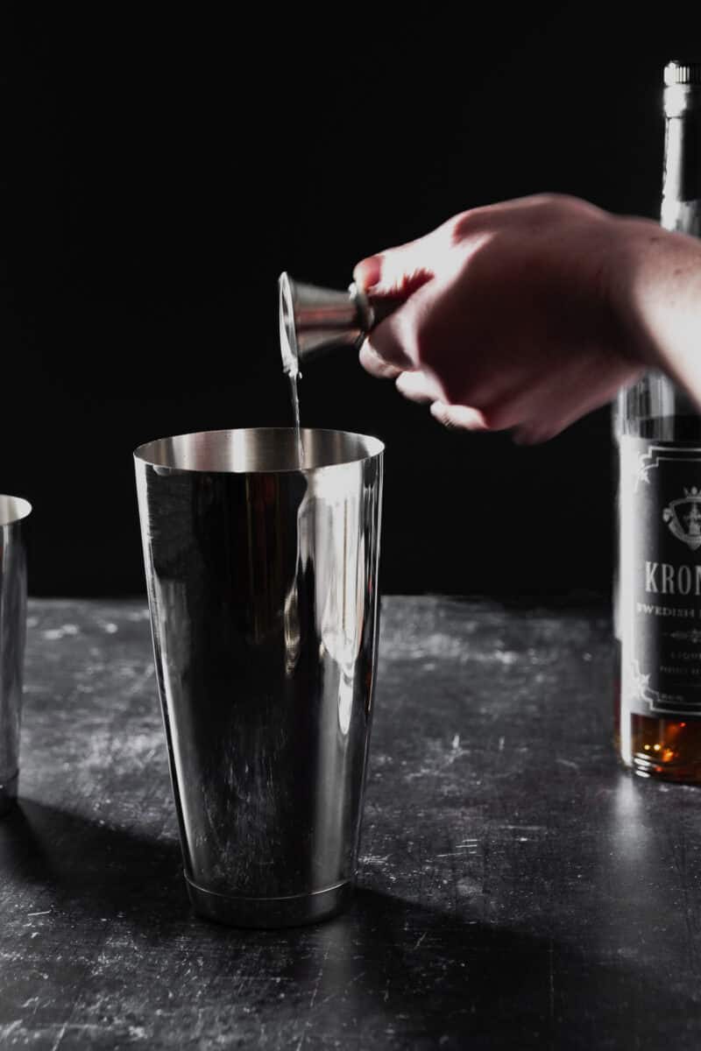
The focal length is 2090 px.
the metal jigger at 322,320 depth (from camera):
775 mm
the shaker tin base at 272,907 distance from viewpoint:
775 mm
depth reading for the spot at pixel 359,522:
760 mm
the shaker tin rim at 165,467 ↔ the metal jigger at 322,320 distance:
84 mm
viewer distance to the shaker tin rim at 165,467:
743 mm
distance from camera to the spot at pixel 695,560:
886 mm
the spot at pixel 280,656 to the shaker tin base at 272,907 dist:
98 mm
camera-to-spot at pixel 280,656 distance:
750 mm
